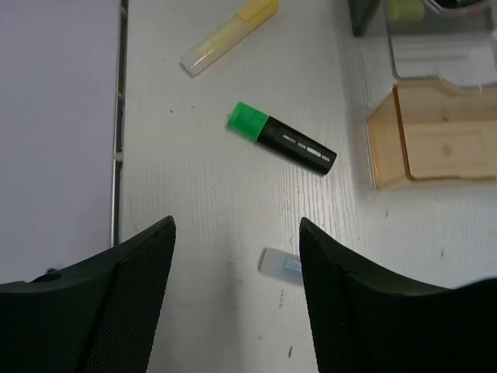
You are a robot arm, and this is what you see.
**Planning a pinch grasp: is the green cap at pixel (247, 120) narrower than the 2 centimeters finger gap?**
no

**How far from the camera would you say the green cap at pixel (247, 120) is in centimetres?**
28.1

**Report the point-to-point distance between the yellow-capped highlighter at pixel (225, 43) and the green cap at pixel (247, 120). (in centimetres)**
8.8

